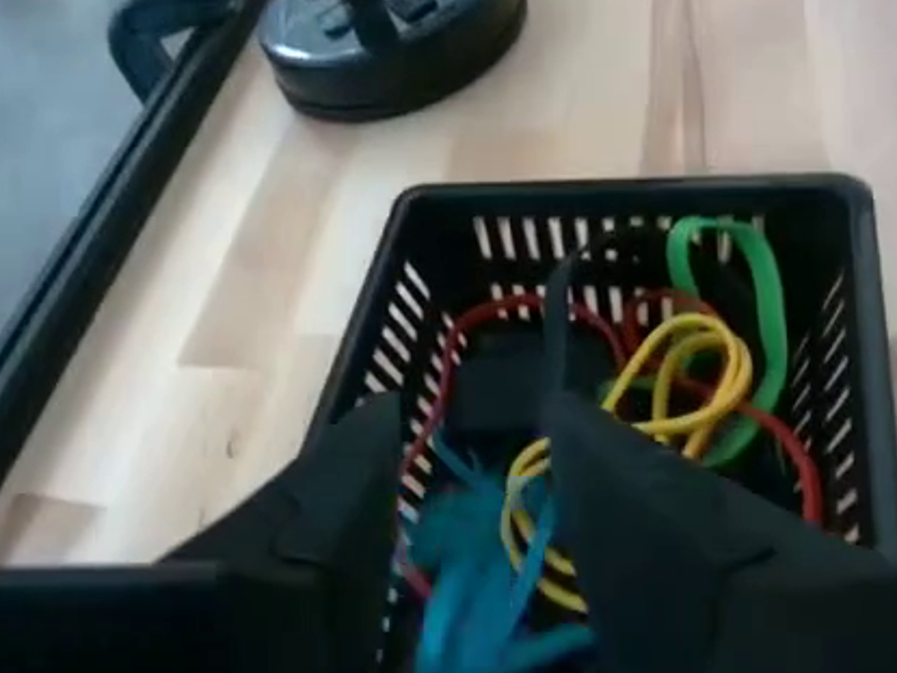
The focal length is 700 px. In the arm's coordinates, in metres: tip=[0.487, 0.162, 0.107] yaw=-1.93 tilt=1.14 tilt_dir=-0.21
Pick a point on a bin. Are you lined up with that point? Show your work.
Bin: at (623, 195)
Where the gripper would land, going straight down: (544, 568)
Gap right in the image ≈ 0.035 m
Gap up in the image ≈ 0.075 m
Image right, in the arm's axes = (cos(yaw), sin(yaw)) = (cos(-1.93), sin(-1.93)) = (-0.352, -0.936)
Image up, in the arm's axes = (-sin(yaw), cos(yaw)) = (0.936, -0.352)
Move = gap right * image right + gap up * image up = 0.035 * (-0.352, -0.936) + 0.075 * (0.936, -0.352) = (0.058, -0.059) m
Target = tip + move = (0.487, 0.162) + (0.058, -0.059) = (0.545, 0.103) m
Length of the move = sqrt(0.058^2 + (-0.059)^2) = 0.083 m
Lined up (within 0.02 m)? 0.083 >= 0.02, so no
